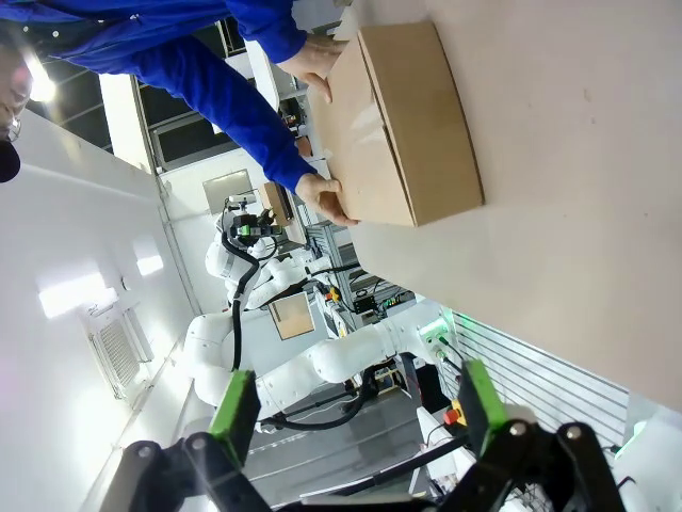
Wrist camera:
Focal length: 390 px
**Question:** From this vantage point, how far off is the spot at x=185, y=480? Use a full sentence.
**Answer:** The z-distance from the camera to the spot at x=185, y=480 is 3.8 inches.

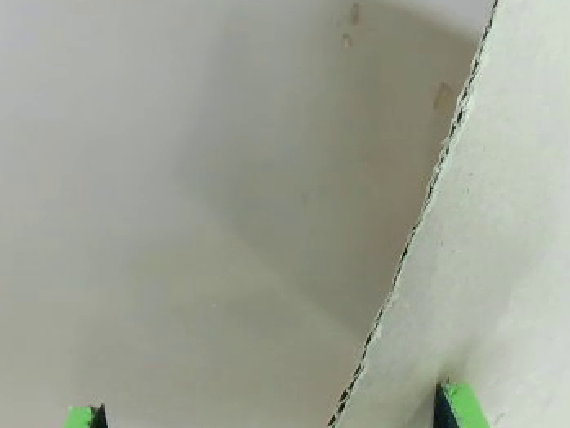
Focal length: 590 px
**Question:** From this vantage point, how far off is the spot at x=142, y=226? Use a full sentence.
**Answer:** The z-distance from the camera to the spot at x=142, y=226 is 11.4 inches.

